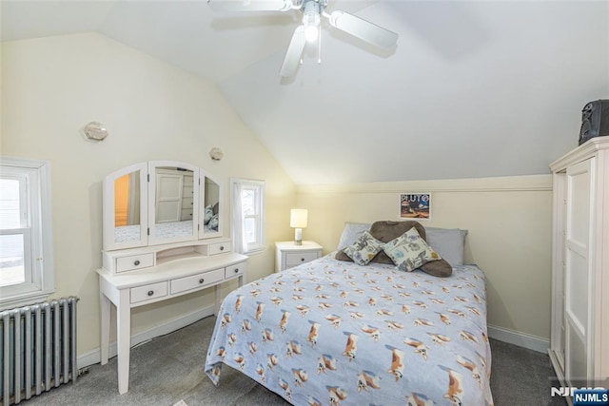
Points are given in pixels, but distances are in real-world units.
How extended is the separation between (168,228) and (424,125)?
262 centimetres

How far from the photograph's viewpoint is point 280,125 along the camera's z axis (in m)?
3.03

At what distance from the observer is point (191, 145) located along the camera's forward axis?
267 centimetres

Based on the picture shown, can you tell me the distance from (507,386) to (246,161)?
3.26m

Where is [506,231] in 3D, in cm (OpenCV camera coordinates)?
(204, 29, 255)

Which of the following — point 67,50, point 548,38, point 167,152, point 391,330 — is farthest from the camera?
point 167,152

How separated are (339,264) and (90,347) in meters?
2.23

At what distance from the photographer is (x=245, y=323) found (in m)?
1.71

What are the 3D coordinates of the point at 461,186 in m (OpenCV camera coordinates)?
(1.72, -0.18, 2.78)

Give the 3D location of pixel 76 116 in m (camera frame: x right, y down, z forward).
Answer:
(-1.74, -0.66, 1.93)

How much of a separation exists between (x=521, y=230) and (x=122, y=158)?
3.77 metres

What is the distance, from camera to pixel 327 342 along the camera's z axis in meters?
1.36

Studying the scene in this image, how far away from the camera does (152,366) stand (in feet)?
6.79

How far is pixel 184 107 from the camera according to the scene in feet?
8.50

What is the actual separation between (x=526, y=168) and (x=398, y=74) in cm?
155

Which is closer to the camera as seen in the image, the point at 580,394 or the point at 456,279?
the point at 580,394

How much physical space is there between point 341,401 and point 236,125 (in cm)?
288

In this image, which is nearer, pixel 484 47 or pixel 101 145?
pixel 484 47

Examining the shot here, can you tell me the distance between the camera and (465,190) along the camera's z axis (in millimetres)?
2762

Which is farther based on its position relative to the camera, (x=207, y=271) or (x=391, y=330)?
(x=207, y=271)

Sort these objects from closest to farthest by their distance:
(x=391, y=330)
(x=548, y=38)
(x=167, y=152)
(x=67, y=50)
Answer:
1. (x=391, y=330)
2. (x=548, y=38)
3. (x=67, y=50)
4. (x=167, y=152)

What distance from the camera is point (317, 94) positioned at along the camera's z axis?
249 cm

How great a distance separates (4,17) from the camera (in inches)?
54.5
